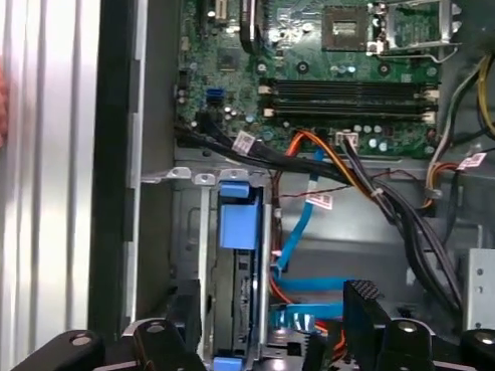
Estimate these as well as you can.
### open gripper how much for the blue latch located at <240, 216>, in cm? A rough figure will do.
A gripper closing on the blue latch located at <240, 216> needs an opening of about 2 centimeters.

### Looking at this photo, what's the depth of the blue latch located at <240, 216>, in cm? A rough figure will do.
Relative to the camera, the blue latch located at <240, 216> sits at a depth of 24 centimeters.

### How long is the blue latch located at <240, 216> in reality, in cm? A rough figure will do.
The longest visible dimension of the blue latch located at <240, 216> is 4 centimeters.

